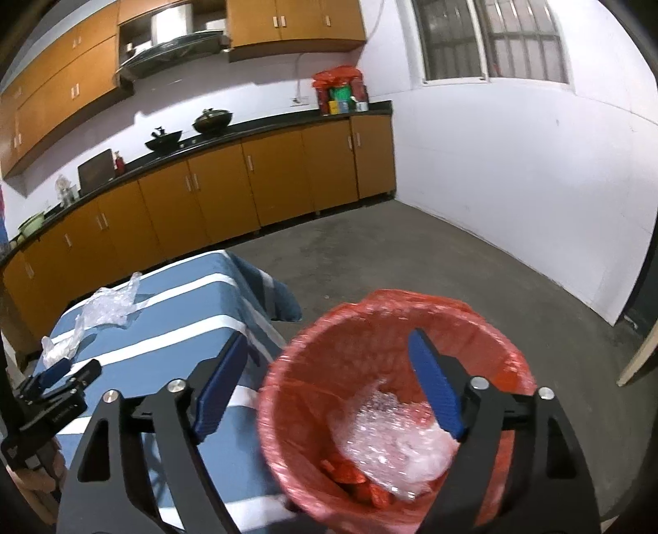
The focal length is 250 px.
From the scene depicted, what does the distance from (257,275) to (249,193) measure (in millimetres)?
1159

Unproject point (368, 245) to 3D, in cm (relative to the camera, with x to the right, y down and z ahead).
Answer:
(23.2, -12.8, 147.0)

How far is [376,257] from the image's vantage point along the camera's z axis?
53.29 inches

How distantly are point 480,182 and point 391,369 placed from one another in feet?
4.375

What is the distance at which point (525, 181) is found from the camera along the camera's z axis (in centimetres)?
93.1

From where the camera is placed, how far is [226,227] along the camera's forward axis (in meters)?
1.636

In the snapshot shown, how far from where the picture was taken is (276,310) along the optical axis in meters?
0.704

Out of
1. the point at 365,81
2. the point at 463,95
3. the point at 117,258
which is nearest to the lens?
the point at 463,95

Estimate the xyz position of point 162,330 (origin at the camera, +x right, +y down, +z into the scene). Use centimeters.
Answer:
(-25.7, 9.7, 32.2)

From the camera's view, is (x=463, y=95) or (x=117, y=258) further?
(x=117, y=258)

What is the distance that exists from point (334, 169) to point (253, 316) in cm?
155.0

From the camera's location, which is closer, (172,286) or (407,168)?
(172,286)

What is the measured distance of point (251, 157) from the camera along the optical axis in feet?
4.893

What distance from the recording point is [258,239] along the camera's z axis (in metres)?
1.747

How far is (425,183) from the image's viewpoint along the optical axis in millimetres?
1677

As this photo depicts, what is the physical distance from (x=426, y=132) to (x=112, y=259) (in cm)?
239.0

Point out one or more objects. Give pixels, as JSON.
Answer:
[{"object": "larger", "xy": [109, 306]}, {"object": "red liner", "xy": [395, 394]}, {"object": "smaller", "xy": [60, 347]}]

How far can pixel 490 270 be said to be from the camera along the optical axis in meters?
1.095
